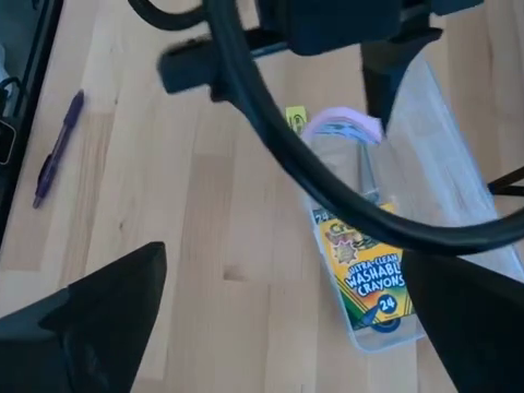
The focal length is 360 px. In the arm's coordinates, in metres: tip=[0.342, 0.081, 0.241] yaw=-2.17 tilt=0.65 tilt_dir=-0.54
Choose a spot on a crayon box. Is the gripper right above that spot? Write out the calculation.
Crayon box: at (367, 270)
Where the gripper would land: (265, 287)
Error right in the image ≈ 0.090 m
Error up in the image ≈ 0.014 m
Image right, in the arm's axes = (cos(yaw), sin(yaw)) = (cos(-2.17), sin(-2.17)) = (-0.564, -0.826)
Image up, in the arm's axes = (-sin(yaw), cos(yaw)) = (0.826, -0.564)
Move = error right × image right + error up × image up = 0.090 × (-0.564, -0.826) + 0.014 × (0.826, -0.564) = (-0.039, -0.082) m
Target = tip + move = (0.342, 0.081) + (-0.039, -0.082) = (0.303, -0.001) m
Distance to move = √((-0.039)² + (-0.082)²) = 0.091 m
Lined up (within 0.02 m)? 0.091 ≥ 0.02, so no
